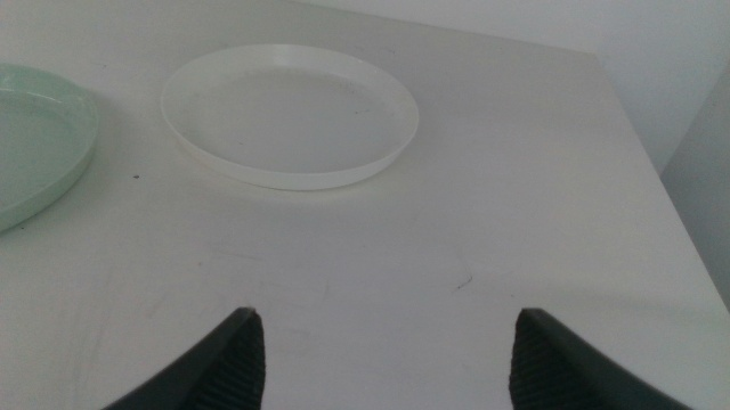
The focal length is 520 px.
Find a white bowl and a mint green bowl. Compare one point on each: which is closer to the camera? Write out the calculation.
White bowl: at (290, 108), depth: about 41.3 cm
Mint green bowl: at (27, 136), depth: about 34.4 cm
Depths: 34.4 < 41.3
Answer: mint green bowl
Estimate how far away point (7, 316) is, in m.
0.248
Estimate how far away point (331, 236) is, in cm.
31.6
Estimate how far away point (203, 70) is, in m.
0.417
